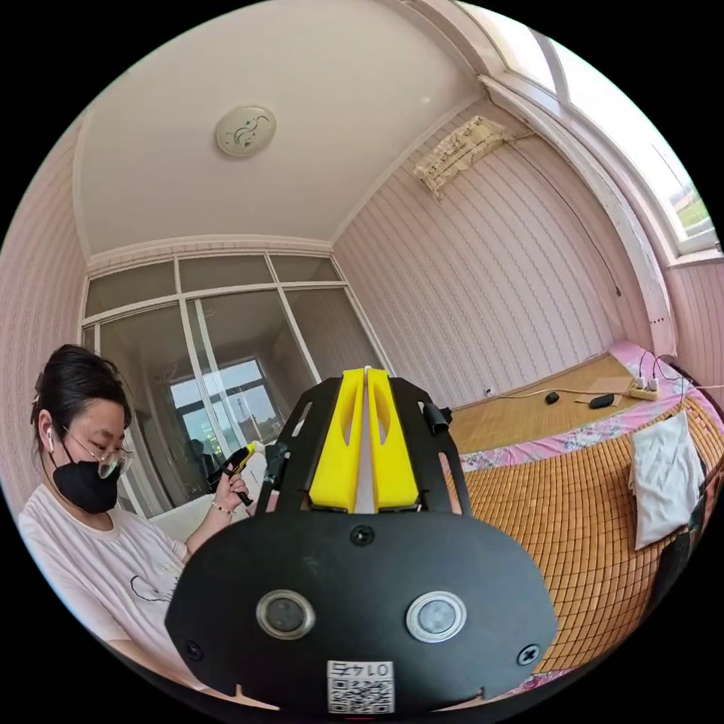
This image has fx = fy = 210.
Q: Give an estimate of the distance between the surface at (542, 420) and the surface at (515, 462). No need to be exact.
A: 0.4 m
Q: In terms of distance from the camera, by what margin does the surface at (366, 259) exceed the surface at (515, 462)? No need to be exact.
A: 1.7 m
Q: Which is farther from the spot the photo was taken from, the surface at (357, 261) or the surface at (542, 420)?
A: the surface at (357, 261)
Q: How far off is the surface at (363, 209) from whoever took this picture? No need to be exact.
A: 2.4 m
